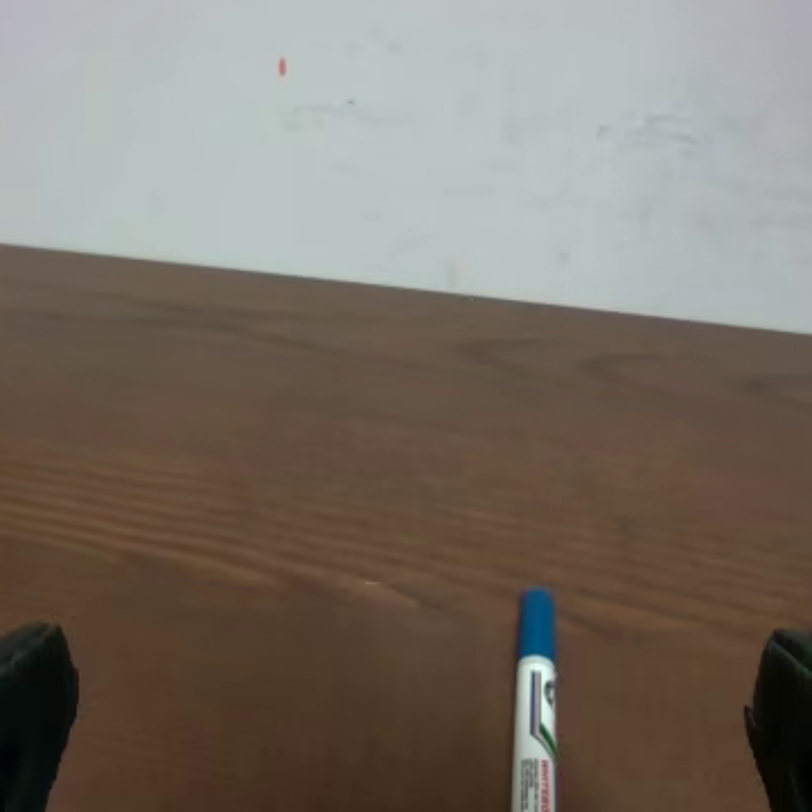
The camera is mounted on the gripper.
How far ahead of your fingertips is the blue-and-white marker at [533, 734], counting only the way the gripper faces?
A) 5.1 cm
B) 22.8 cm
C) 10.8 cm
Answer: C
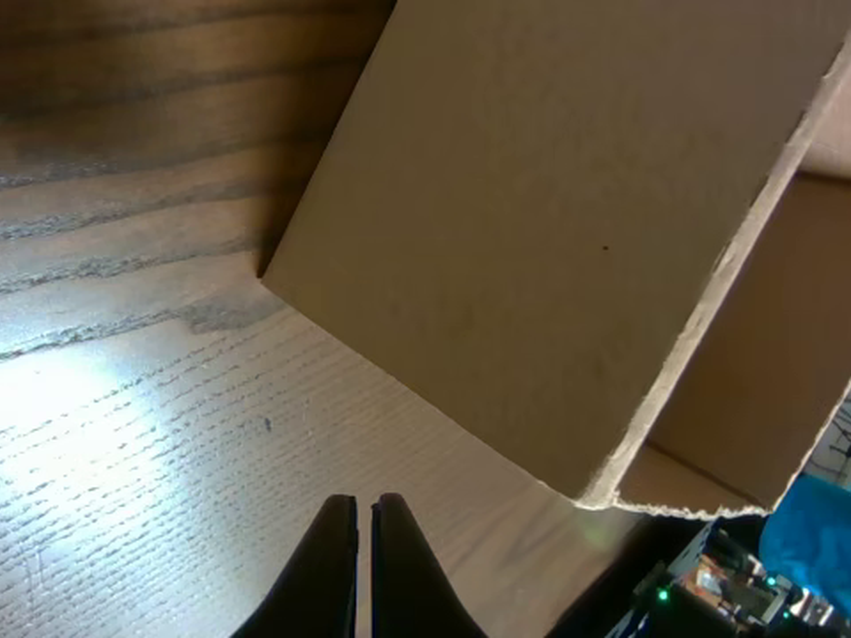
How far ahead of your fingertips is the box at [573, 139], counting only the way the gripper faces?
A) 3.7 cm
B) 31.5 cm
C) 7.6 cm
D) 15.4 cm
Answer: A
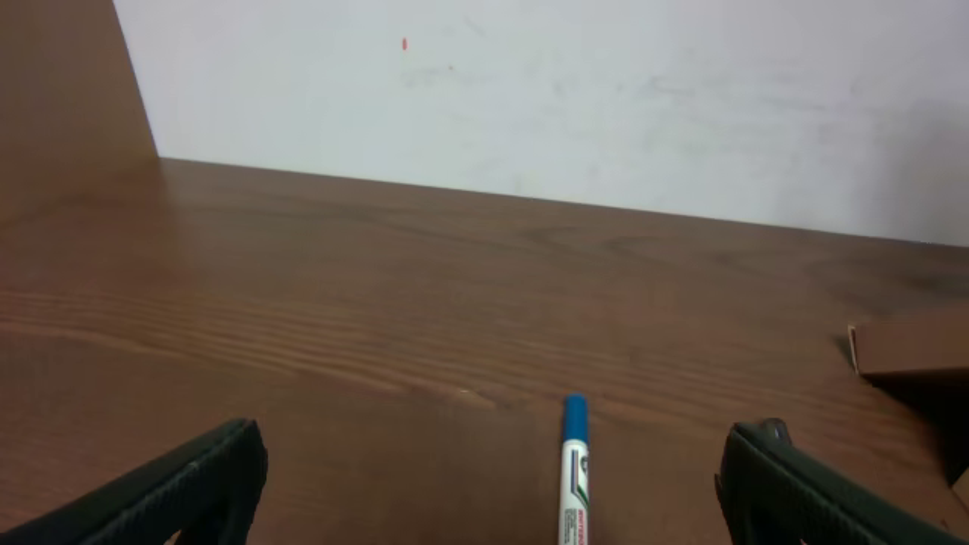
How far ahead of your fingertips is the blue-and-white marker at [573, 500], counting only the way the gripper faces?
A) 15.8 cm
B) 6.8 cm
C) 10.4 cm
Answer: C
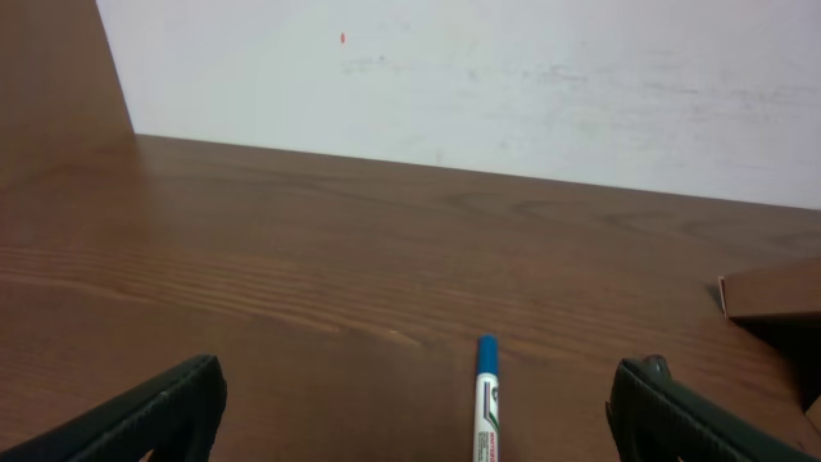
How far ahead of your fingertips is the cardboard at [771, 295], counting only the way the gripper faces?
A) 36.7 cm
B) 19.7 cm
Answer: B
